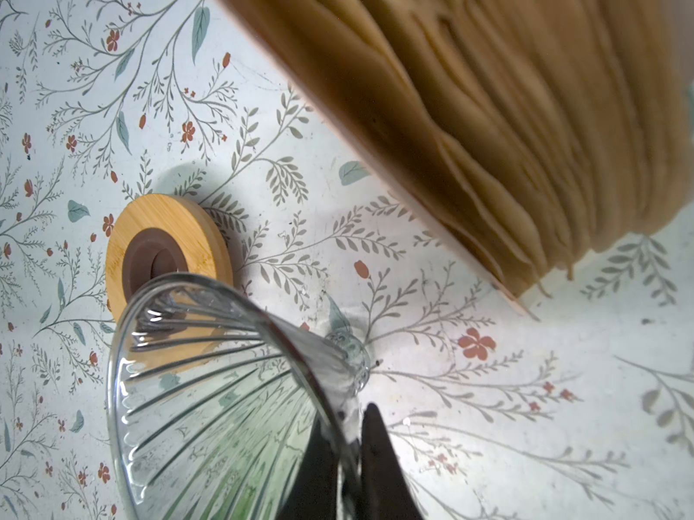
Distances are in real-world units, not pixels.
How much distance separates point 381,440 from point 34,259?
1.237 feet

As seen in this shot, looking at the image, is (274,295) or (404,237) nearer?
(404,237)

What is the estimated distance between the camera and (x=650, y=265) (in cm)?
10.9

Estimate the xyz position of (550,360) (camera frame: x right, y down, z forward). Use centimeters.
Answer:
(8.7, 4.0, 12.4)

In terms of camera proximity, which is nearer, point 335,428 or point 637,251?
point 335,428

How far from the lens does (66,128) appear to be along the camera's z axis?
0.253m

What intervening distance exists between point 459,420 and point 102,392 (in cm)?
28.7

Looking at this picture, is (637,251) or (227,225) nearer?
(637,251)

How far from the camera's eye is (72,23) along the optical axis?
0.788 ft

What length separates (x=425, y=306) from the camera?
143 millimetres

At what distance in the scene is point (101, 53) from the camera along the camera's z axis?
22.9cm

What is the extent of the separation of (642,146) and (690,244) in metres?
0.076

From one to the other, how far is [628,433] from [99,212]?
35.3 cm

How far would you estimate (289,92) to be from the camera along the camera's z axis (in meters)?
0.165

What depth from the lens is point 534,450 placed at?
12.9cm

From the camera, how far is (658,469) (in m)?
0.112

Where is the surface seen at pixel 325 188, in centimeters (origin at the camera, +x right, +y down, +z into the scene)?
(-1.2, -3.7, 16.0)
